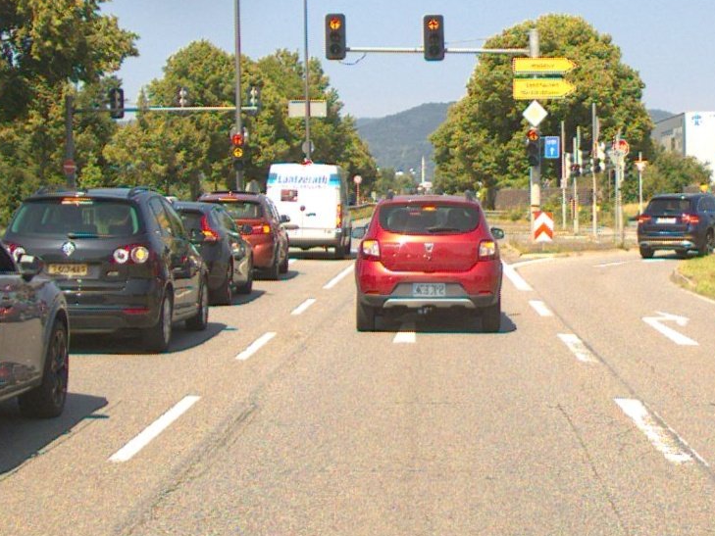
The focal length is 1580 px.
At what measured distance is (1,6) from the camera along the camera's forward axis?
6991 centimetres

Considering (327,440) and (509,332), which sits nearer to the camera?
(327,440)

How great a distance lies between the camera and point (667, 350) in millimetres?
16150

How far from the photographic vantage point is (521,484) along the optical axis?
852cm

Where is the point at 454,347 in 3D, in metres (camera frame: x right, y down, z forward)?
(1.02, 0.79, 16.65)

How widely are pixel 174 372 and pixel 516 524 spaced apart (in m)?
7.08

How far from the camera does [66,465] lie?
9.32 meters

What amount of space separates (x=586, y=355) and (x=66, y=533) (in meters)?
8.98

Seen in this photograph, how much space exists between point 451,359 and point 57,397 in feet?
16.5

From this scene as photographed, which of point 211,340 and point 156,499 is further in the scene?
point 211,340

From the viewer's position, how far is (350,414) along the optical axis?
11.5 m

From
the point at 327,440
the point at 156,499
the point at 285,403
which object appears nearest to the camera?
the point at 156,499

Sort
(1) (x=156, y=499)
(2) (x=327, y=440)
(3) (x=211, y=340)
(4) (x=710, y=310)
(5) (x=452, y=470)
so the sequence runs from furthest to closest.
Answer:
(4) (x=710, y=310) > (3) (x=211, y=340) > (2) (x=327, y=440) > (5) (x=452, y=470) > (1) (x=156, y=499)

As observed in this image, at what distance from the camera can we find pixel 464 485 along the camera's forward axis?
28.0ft

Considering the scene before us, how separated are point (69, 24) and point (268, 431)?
60.4 meters

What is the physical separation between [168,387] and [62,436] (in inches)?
110

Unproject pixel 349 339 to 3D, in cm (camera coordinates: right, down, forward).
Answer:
(-8, 75, 1755)

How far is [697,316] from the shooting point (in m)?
21.0

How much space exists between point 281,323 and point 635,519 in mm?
11940

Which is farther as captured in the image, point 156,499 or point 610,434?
point 610,434

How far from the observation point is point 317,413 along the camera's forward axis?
1152 cm

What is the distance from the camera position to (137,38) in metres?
71.2

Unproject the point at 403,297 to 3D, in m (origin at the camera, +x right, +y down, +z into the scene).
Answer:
(0.52, 0.32, 17.95)
